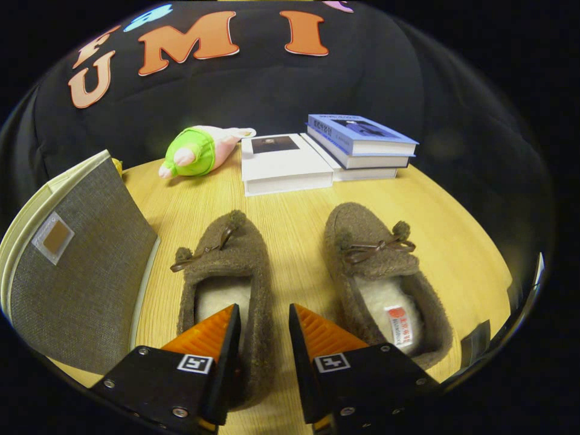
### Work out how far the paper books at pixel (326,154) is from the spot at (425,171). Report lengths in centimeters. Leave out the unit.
66.1

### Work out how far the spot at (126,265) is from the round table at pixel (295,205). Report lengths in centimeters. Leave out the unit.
26.3

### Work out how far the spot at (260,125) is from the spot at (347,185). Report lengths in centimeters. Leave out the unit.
42.7

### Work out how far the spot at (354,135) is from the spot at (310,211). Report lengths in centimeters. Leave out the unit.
18.3

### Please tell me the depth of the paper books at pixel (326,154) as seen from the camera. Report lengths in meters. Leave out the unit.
0.398

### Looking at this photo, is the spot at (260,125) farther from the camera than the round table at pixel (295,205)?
yes

